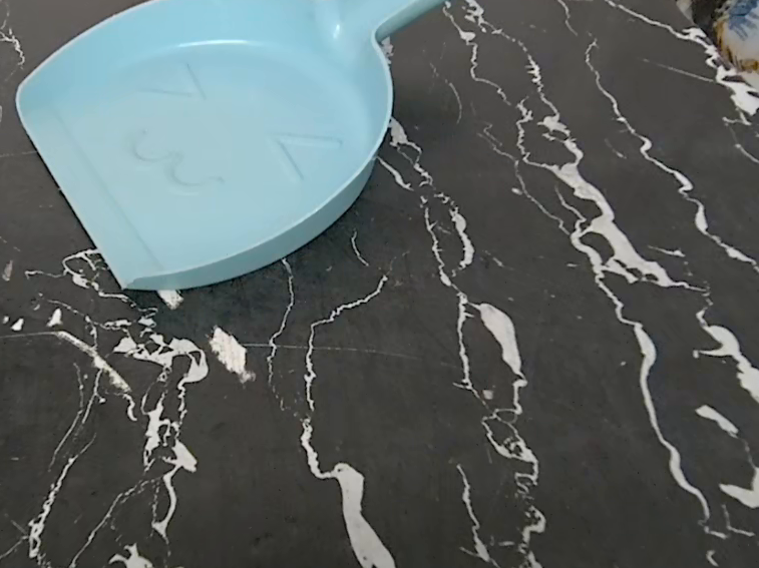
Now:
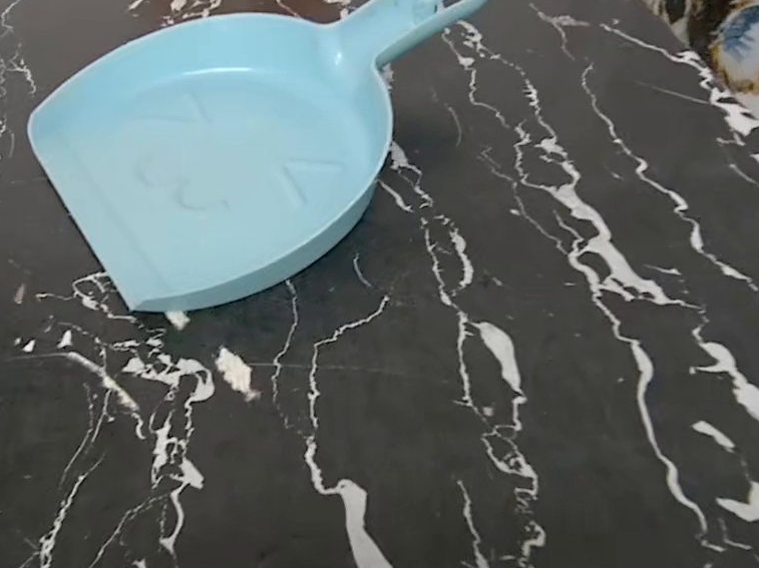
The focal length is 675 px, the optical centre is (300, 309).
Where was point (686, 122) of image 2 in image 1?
[691, 101]
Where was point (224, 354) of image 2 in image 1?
[218, 334]
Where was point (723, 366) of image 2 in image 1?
[727, 349]
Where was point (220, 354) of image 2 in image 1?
[214, 334]
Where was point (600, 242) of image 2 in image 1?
[603, 223]
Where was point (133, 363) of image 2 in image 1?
[125, 342]
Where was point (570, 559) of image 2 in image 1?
[570, 545]
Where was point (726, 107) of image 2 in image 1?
[732, 86]
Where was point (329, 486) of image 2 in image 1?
[325, 470]
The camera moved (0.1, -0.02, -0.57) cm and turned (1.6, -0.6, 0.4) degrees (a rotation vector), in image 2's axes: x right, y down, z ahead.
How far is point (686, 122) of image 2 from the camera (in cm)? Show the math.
Same point in image 1: (691, 101)
Lens distortion: small, but non-square pixels can throw off triangulation
Depth ≈ 29.5 cm
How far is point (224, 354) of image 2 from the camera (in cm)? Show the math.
Same point in image 1: (218, 334)
Lens distortion: small
Without the rotation = (218, 334) rotated by (-1.6, 0.6, -0.4) degrees = (225, 353)
Shift in x = 225 - 224 = 1 px, too small to triangulate
Depth ≈ 22.5 cm
